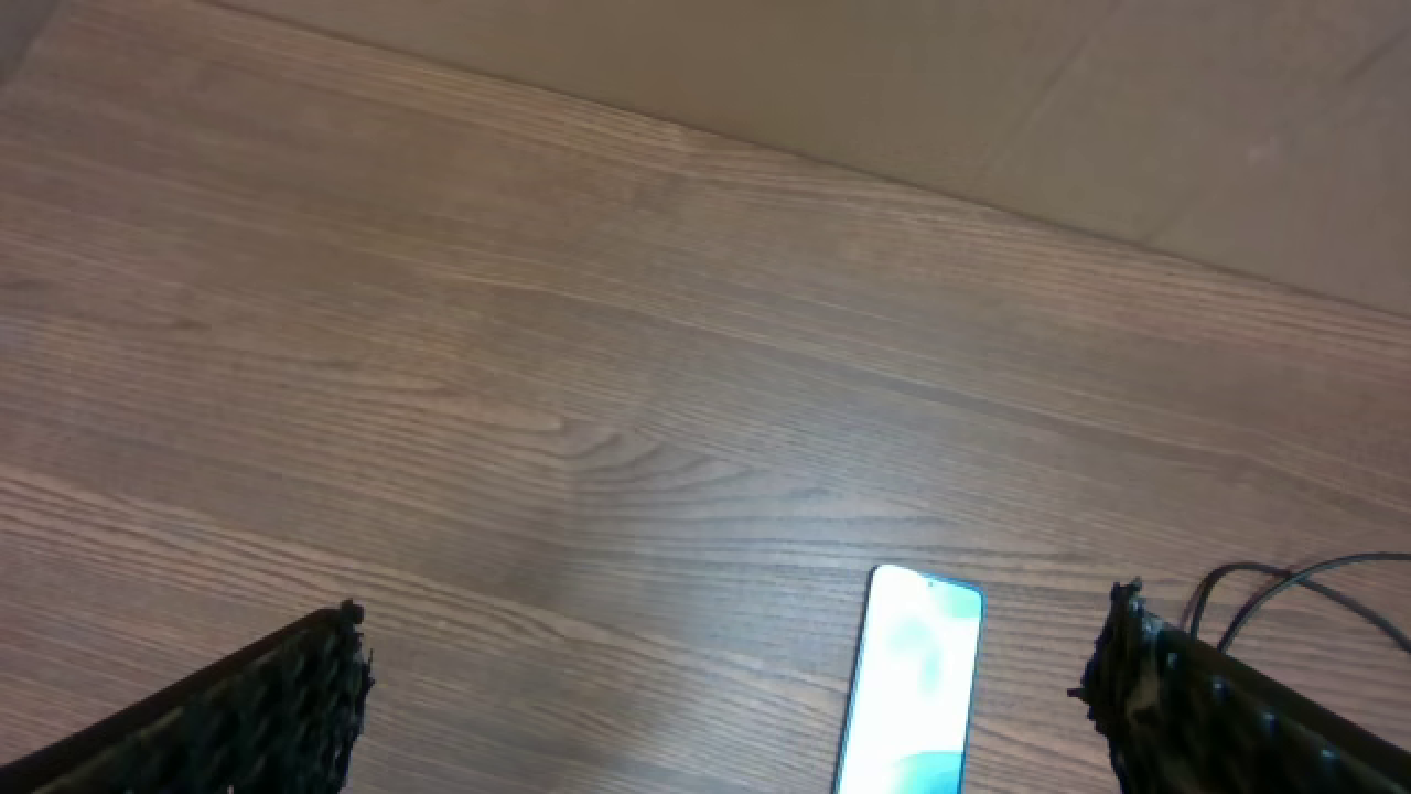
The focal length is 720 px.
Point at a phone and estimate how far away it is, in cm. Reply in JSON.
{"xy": [918, 651], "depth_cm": 45.7}
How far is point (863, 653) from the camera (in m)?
0.454
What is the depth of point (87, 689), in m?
0.418
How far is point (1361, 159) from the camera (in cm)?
44.7
